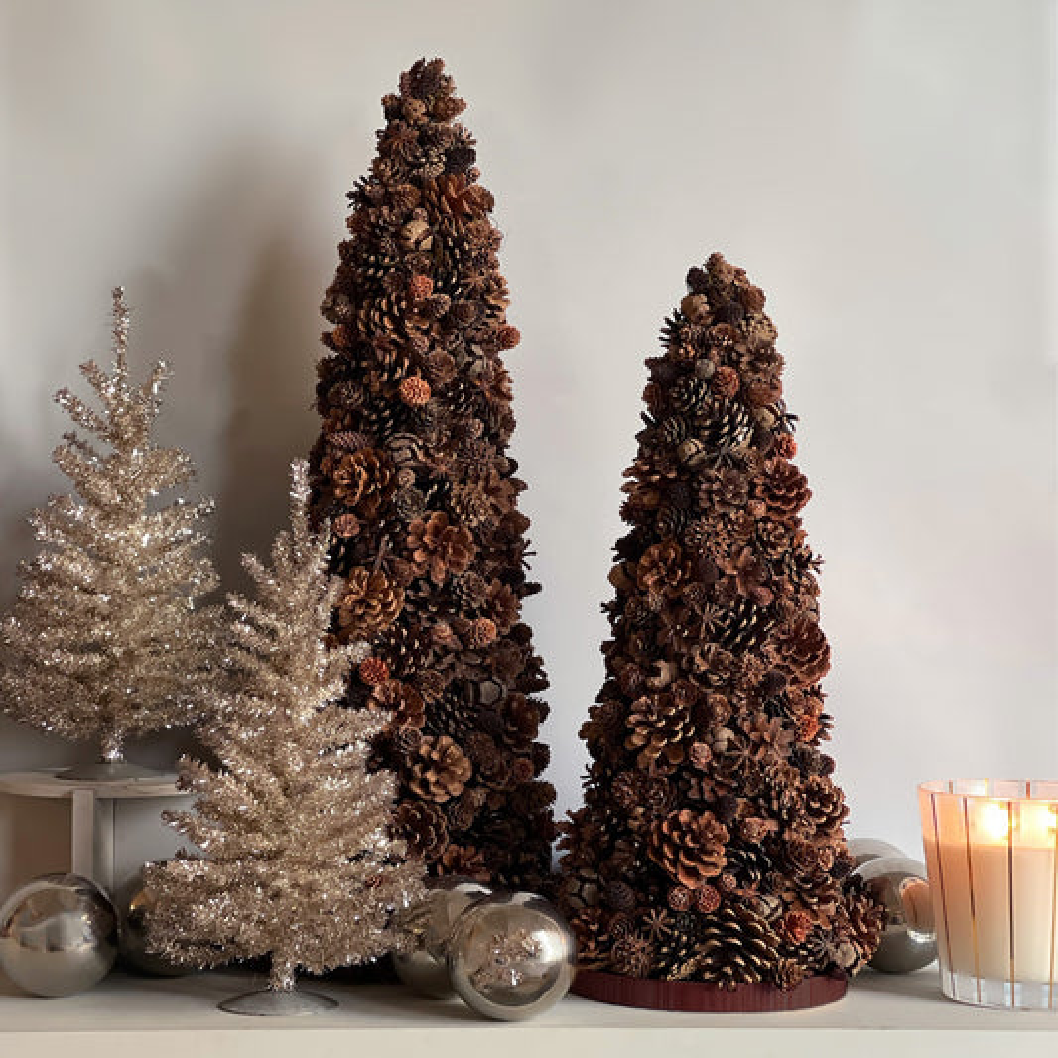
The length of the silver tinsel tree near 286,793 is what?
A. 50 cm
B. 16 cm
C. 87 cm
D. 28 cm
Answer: D.
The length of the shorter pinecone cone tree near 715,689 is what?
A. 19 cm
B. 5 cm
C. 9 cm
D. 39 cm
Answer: D.
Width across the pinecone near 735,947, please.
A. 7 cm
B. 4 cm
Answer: B.
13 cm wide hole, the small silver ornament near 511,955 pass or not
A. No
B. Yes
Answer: B.
